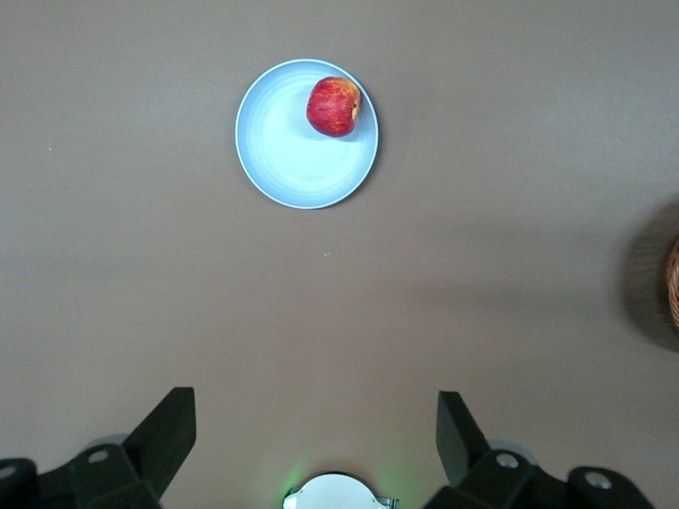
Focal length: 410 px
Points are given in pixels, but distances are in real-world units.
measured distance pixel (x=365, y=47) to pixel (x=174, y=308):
0.49 m.
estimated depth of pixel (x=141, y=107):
0.60 m.
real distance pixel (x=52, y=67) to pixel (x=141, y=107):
0.14 m.
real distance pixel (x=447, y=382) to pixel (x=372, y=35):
0.52 m.
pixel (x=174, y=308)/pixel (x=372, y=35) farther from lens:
Pixel (x=174, y=308).
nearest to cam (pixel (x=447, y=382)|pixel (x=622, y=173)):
Pixel (x=622, y=173).
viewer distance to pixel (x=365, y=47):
0.56 m.
